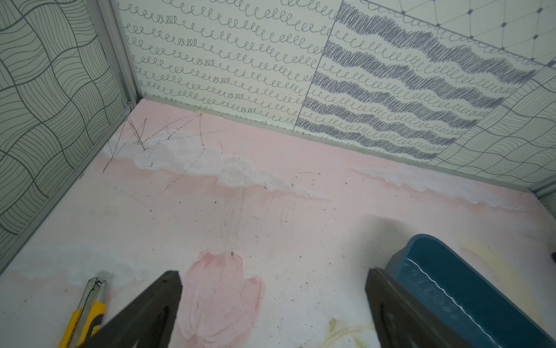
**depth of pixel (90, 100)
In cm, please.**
approx. 36.3 cm

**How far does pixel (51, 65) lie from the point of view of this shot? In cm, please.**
approx. 28.4 cm

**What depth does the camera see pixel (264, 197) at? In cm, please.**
approx. 37.0 cm

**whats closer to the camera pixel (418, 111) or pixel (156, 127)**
pixel (156, 127)

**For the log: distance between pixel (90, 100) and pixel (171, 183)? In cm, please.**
approx. 22.3 cm

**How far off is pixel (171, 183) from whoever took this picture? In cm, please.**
approx. 34.2 cm

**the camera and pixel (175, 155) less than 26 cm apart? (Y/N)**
N

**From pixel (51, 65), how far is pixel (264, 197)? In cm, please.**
approx. 37.5 cm

